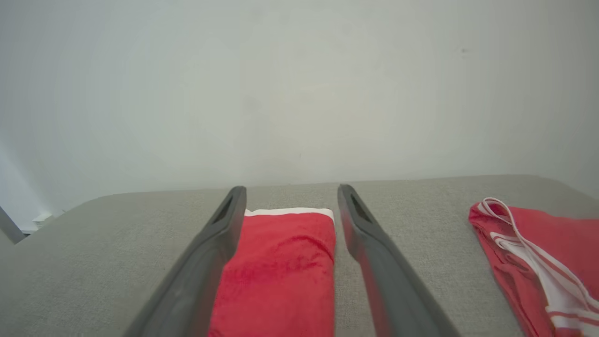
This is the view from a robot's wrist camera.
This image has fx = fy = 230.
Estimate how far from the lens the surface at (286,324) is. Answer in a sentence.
The z-distance from the camera to the surface at (286,324) is 17.7 centimeters.
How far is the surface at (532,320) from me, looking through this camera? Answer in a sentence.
The distance between the lens and the surface at (532,320) is 17.3 centimeters.
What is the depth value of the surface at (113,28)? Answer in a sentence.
Seen from the camera, the surface at (113,28) lies at a depth of 54.6 centimeters.
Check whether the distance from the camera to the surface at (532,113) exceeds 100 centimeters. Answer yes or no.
No
